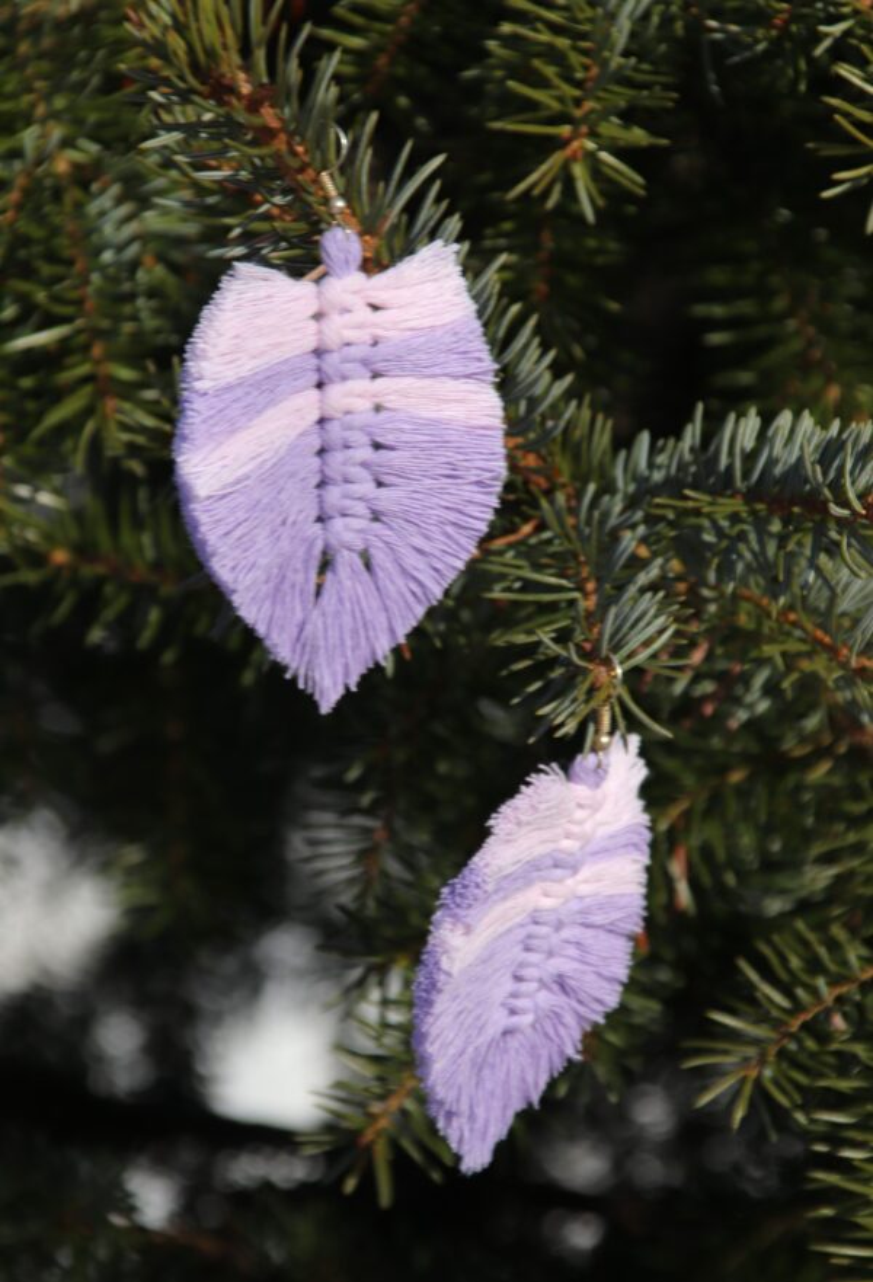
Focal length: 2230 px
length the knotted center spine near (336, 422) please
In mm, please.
47 mm
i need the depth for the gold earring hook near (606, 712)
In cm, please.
34.7 cm
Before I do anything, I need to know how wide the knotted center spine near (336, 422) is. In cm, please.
0.8 cm
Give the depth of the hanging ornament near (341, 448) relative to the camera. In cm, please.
32.8 cm
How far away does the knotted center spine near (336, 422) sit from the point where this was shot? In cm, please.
32.7 cm
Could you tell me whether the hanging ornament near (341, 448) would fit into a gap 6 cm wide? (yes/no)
Yes
